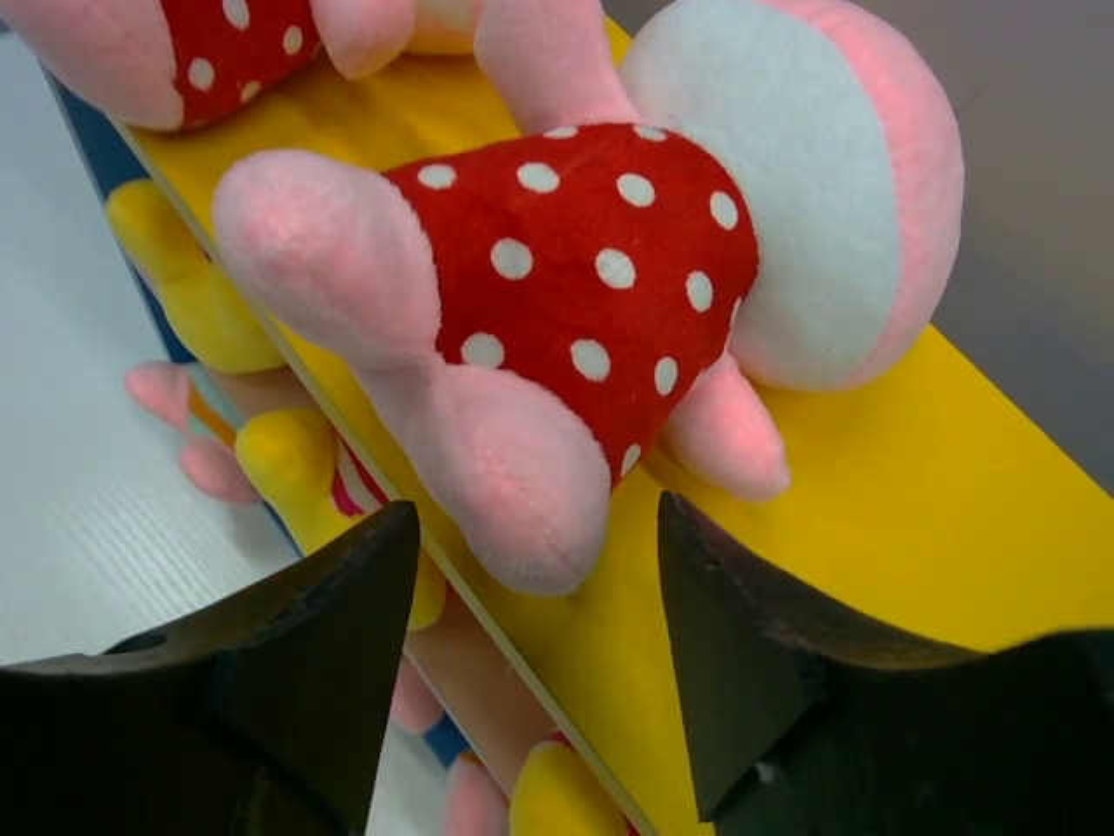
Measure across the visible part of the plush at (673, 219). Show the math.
True size ≈ 14.9 cm
Edge pixels: (378, 413), (920, 59)
Apparent size = √((920 − 378)² + (413 − 59)²) = 647 px
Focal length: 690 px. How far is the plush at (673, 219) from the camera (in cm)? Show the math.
Distance = focal length × true size ÷ apparent size = 690 × 14.9 ÷ 647 = 15.9 cm
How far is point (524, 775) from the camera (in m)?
0.22
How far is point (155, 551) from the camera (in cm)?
40.5
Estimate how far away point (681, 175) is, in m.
0.15
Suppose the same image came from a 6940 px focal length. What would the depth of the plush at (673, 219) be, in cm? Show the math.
Distance = focal length × true size ÷ apparent size = 6940 × 14.9 ÷ 647 = 159.8 cm
